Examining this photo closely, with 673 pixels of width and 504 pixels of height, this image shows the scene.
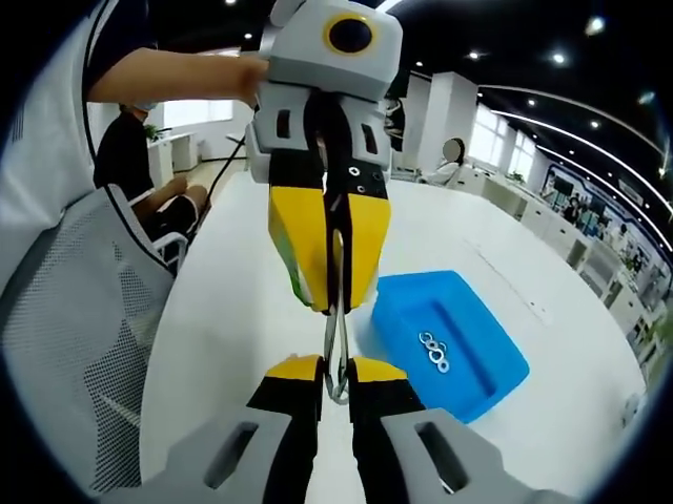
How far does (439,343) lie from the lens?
0.23m

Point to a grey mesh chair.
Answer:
[95, 335]

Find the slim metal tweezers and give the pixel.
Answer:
[337, 316]

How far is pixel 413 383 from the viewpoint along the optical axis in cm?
16.6

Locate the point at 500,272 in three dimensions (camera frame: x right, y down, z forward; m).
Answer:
(0.343, 0.032, 0.383)

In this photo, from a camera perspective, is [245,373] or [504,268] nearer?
[245,373]

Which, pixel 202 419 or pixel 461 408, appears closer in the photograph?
pixel 202 419

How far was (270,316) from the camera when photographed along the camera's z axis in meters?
0.23

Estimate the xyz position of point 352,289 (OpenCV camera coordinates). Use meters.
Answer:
(0.005, 0.012, 0.083)

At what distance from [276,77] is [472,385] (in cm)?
31.6

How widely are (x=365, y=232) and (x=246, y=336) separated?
181mm

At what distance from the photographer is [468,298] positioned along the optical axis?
0.776 ft

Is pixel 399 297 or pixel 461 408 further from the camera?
pixel 399 297

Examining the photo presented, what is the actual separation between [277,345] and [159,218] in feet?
2.48

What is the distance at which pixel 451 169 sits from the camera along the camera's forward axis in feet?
5.72

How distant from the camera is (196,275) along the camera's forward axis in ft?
0.85

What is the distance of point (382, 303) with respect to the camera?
223 millimetres

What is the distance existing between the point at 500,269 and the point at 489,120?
18.153 ft

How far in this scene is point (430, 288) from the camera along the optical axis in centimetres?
26.6
